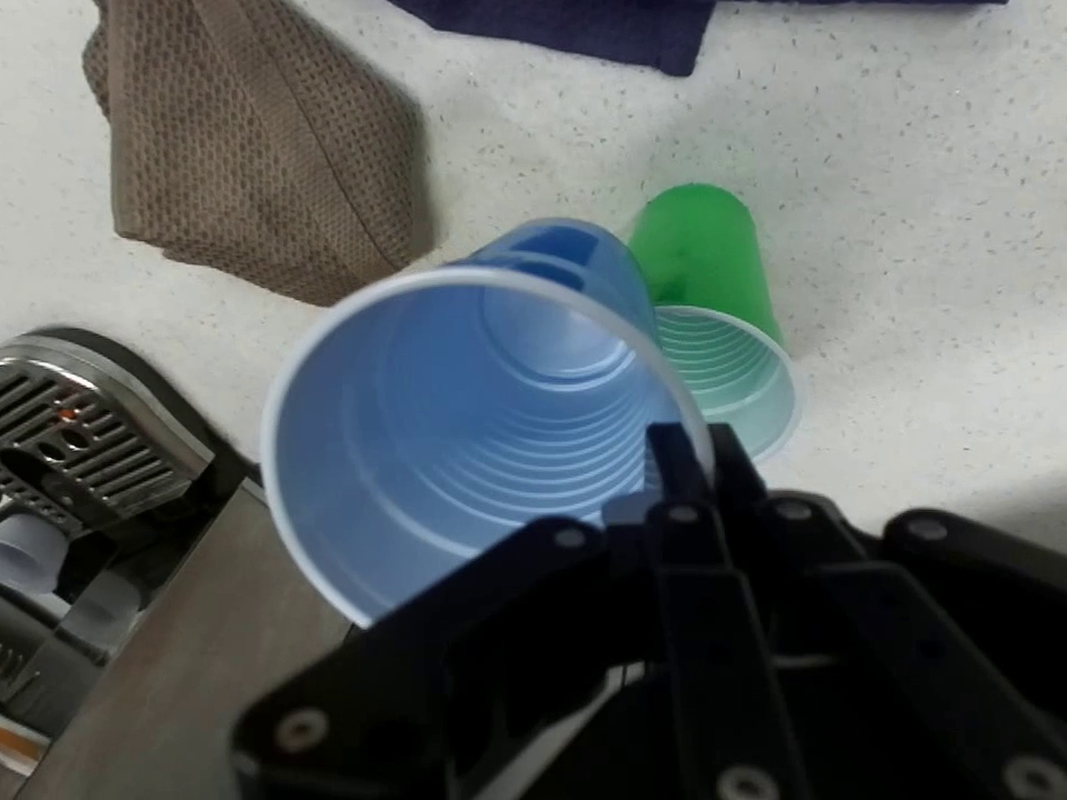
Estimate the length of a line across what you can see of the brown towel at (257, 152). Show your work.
Physical span ≈ 13.2 cm
Endpoints: (112, 152), (417, 152)
Span in pixels = 417 − 112 = 305 px
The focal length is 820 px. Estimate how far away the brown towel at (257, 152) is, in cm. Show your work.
Distance from the camera = focal length × physical span ÷ span in pixels = 820 × 13.2 ÷ 305 = 35.5 cm
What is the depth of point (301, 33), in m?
0.34
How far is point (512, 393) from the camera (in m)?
0.26
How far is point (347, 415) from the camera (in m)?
0.20
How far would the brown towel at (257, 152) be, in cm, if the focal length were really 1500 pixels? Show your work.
Distance from the camera = focal length × physical span ÷ span in pixels = 1500 × 13.2 ÷ 305 = 64.9 cm
